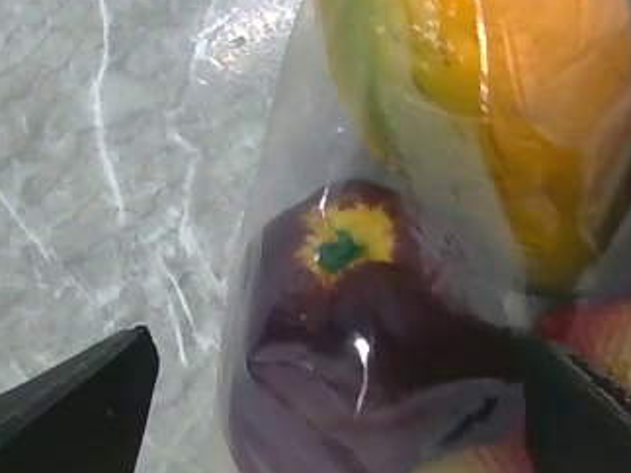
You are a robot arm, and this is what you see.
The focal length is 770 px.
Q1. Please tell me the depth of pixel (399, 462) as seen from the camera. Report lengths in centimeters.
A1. 14.9

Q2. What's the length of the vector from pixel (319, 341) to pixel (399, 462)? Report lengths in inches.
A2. 1.1

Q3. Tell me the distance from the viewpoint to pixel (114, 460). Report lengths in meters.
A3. 0.130

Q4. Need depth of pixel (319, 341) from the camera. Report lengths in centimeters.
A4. 14.9

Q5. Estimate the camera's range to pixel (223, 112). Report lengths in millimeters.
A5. 237

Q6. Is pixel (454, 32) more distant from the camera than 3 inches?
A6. yes

